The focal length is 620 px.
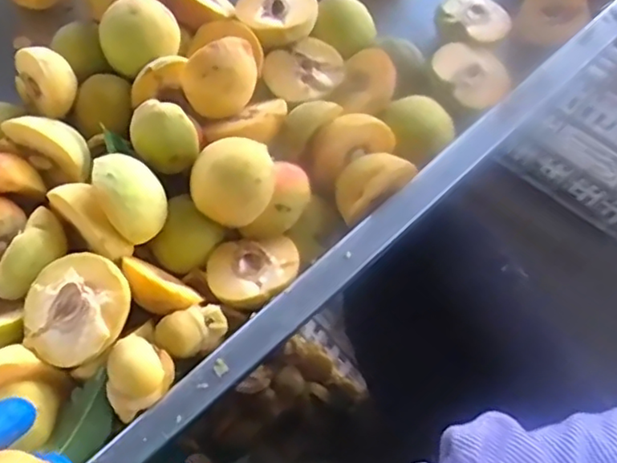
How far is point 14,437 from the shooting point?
26.0 centimetres

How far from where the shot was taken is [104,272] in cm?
35.9

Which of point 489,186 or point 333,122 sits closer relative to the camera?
point 333,122

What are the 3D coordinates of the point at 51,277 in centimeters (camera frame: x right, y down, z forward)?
(-15.8, 2.8, 36.6)

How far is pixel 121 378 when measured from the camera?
1.146ft

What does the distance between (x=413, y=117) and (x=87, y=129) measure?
0.803 feet

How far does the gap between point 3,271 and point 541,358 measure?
377 mm

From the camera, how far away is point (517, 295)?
1.553 ft

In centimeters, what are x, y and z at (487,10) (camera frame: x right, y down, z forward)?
(14.3, -18.0, 51.9)

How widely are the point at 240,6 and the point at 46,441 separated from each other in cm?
35.4

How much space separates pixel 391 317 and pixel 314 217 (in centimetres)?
11.7

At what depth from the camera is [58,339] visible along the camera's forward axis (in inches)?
13.86

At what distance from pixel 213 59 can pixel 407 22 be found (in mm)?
216

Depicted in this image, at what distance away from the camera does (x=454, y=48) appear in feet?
1.63

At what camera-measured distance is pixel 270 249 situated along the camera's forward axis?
41.4 centimetres

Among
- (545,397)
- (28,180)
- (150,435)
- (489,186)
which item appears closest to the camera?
(150,435)

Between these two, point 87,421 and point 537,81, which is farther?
point 537,81

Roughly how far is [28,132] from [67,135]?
2.7 centimetres

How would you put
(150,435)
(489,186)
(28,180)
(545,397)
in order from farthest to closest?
(489,186) → (545,397) → (28,180) → (150,435)

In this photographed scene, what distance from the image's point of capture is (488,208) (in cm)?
95.7

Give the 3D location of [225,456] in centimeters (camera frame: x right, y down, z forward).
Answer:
(-8.1, 21.6, 59.8)

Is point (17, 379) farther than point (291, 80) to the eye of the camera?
No

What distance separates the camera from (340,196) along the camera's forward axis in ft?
1.39
